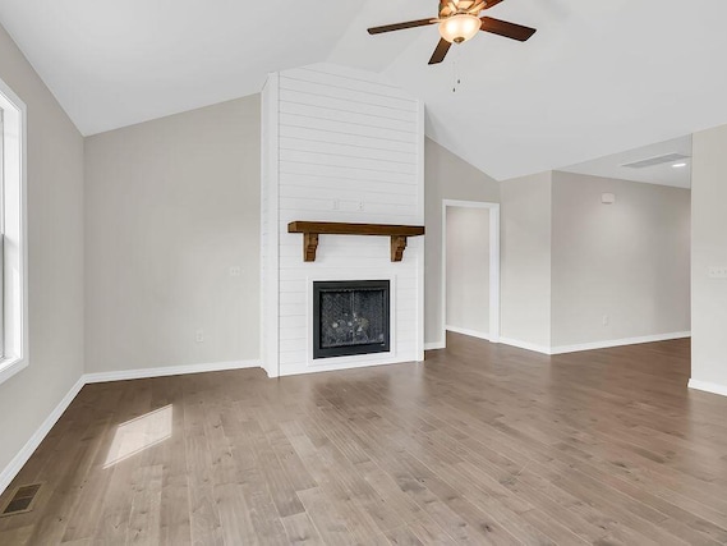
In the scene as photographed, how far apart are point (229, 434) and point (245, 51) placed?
321 cm

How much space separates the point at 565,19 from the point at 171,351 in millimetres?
4834

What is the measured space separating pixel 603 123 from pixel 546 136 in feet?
2.18

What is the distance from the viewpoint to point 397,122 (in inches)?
205

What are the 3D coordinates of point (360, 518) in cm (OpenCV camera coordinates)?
(-2, 119, 206)

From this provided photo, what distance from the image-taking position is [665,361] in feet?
18.0

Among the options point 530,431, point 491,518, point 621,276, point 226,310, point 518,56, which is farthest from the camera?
point 621,276

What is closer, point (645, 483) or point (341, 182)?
point (645, 483)

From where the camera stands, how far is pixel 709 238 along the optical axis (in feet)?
13.8

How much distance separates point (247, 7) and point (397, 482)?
10.8ft

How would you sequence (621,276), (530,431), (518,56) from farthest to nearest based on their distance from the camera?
(621,276)
(518,56)
(530,431)

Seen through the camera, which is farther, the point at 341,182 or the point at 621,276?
the point at 621,276

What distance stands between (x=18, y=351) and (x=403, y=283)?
3793 mm

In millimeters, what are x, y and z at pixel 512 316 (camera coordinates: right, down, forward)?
(2201, 643, 6376)

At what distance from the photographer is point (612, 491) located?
7.68 feet

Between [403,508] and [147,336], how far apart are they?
11.3 feet

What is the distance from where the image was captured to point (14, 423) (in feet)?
7.81

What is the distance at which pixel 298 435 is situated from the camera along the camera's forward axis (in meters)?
3.02

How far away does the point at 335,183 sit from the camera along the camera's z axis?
4858 mm

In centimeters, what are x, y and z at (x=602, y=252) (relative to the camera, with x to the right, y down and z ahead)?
(341, -29, 622)

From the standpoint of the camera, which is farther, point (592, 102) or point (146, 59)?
point (592, 102)

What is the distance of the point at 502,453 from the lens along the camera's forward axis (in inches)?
110

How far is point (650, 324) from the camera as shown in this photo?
670 centimetres
